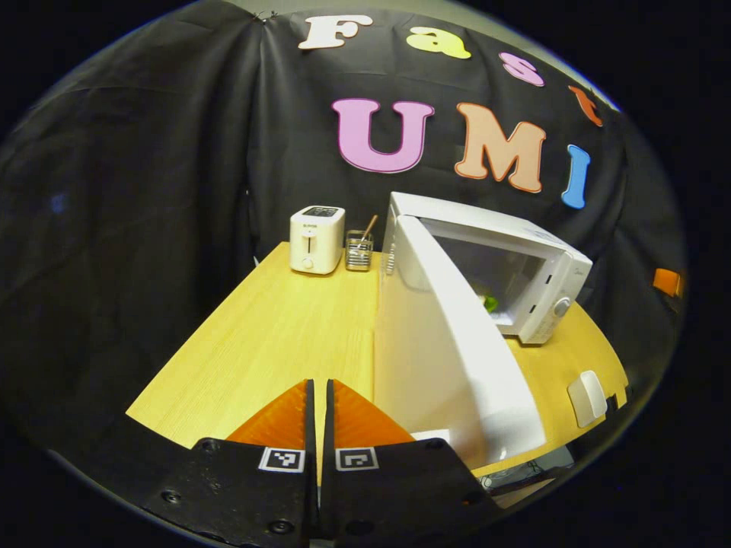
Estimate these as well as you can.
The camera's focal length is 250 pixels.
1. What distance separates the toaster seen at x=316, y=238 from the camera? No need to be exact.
Roughly 57 cm.
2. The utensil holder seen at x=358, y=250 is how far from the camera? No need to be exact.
Roughly 66 cm.
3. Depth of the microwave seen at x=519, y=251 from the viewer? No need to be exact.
Roughly 35 cm.
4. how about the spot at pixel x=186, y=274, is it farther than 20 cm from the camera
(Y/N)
Y.
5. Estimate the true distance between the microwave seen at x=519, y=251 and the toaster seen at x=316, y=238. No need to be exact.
Roughly 44 cm.
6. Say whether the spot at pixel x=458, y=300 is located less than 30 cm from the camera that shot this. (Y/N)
Y.
